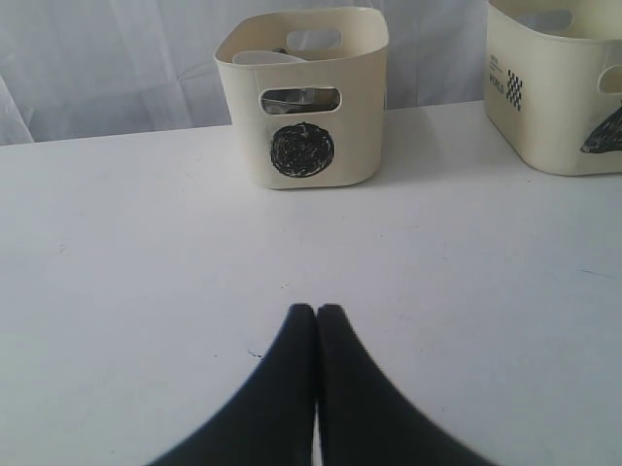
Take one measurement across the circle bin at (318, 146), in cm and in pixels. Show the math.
True size ~ 15.6 cm
Edge pixels: (227, 103), (384, 94)
Apparent size = sqrt((384 - 227)**2 + (103 - 94)**2) = 157 px
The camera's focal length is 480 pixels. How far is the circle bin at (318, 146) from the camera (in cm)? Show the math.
Distance from the camera = focal length * true size / apparent size = 480 * 15.6 / 157 = 47.7 cm
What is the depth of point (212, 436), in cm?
6.5
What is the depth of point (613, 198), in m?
0.463
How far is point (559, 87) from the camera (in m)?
0.450
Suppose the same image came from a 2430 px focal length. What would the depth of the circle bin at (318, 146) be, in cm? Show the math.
Distance from the camera = focal length * true size / apparent size = 2430 * 15.6 / 157 = 241.5 cm
